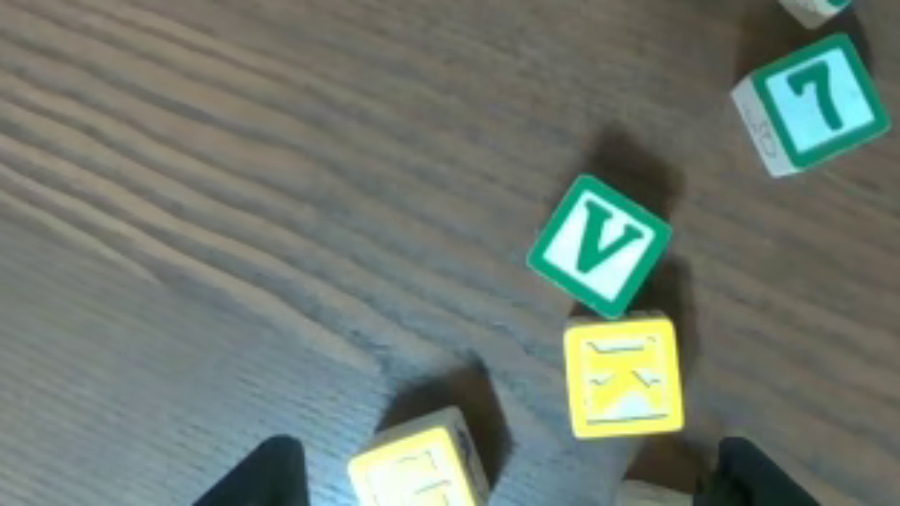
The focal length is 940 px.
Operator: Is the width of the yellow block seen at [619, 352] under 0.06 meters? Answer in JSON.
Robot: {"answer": true}
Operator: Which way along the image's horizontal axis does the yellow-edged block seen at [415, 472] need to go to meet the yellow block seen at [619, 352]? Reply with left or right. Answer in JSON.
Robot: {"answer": "right"}
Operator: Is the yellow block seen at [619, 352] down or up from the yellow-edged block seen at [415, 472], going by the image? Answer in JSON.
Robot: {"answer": "up"}
